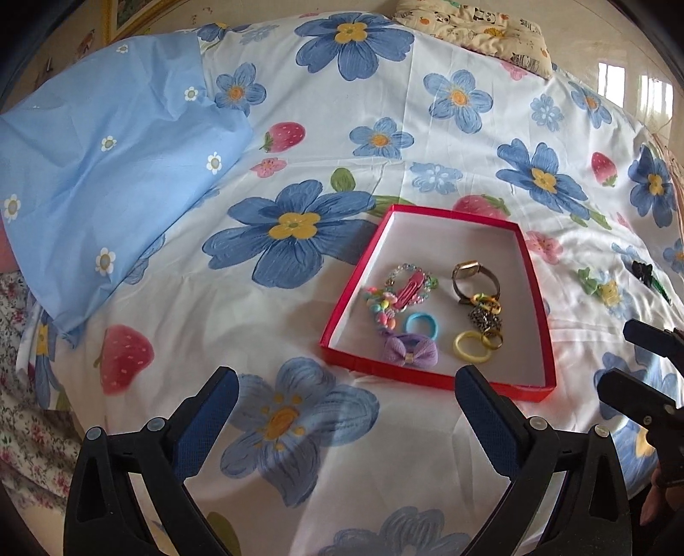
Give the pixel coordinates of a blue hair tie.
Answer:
(421, 324)

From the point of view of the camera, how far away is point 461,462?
0.475 ft

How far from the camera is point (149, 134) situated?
0.407 meters

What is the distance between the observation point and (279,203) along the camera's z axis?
451 millimetres

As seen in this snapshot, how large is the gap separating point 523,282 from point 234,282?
36.6 cm

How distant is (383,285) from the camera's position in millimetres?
311

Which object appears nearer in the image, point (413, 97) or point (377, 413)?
point (377, 413)

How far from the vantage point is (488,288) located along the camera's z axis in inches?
11.34

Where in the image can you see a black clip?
[643, 274]

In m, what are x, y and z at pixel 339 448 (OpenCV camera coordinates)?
(-0.005, 0.106, 0.159)

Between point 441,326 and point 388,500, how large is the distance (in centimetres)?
17.7

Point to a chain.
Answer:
(485,317)

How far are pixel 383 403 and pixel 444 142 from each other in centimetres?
59.5

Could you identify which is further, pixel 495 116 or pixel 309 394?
pixel 495 116

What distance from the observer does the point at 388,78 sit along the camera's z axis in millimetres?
453

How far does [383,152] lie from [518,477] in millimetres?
608

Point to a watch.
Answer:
[468,274]

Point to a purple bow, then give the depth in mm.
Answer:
(409,350), 227 mm

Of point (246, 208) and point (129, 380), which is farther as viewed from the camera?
point (246, 208)

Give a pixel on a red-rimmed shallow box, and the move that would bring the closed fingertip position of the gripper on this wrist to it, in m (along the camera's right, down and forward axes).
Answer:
(537, 309), offset (0.209, -0.017, 0.105)

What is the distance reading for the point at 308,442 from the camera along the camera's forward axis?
16.8cm

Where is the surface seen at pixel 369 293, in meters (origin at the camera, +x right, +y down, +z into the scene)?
(0.026, 0.001, 0.297)

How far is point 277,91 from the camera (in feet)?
1.672
